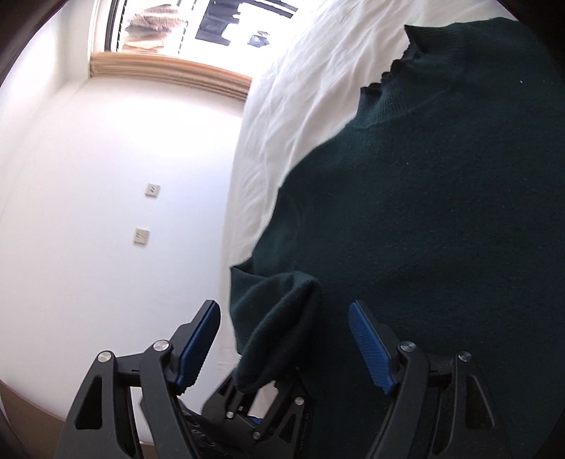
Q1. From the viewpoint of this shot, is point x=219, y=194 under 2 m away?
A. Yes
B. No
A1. A.

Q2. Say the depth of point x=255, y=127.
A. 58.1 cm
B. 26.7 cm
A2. A.

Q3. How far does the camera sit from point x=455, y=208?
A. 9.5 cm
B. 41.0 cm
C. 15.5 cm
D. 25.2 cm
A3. A.

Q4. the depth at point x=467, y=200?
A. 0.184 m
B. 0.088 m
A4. B.

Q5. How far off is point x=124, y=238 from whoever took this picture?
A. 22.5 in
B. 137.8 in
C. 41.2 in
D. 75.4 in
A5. C.

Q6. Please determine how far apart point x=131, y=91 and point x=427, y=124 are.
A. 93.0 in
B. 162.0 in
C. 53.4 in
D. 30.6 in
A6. A.

